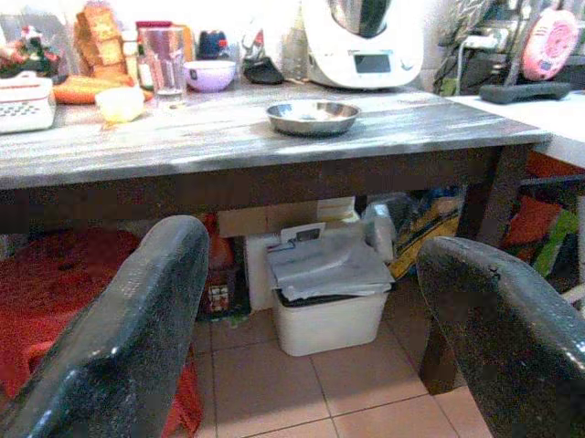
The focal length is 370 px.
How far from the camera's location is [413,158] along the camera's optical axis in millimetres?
569

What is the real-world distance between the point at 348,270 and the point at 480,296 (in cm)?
97.1

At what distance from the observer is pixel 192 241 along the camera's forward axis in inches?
3.47

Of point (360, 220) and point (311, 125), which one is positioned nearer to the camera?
point (311, 125)

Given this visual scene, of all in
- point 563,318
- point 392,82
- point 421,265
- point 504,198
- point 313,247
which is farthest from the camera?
point 313,247

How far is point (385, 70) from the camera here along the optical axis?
2.965ft

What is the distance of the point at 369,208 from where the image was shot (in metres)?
1.222

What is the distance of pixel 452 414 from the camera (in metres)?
0.929

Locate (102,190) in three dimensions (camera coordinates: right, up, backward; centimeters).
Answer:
(-25.3, 3.6, -48.2)

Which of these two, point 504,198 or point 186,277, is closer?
point 186,277

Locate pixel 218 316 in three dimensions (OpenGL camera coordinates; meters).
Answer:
(-0.259, -0.330, -1.230)

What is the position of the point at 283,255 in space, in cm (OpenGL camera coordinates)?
(-3.4, -11.2, -107.2)

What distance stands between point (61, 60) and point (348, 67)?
696 mm

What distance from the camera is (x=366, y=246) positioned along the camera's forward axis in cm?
111.1

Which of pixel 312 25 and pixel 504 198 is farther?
pixel 312 25

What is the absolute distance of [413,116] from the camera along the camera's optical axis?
695 mm

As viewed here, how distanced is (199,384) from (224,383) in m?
0.068

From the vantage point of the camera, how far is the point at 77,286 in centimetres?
67.4

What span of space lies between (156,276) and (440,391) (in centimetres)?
109.8

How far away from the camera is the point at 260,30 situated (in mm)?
1015

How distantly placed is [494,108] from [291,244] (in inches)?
24.93

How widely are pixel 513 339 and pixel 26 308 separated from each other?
2.484 feet

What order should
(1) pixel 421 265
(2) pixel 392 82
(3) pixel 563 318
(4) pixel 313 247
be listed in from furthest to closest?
(4) pixel 313 247 > (2) pixel 392 82 > (1) pixel 421 265 > (3) pixel 563 318
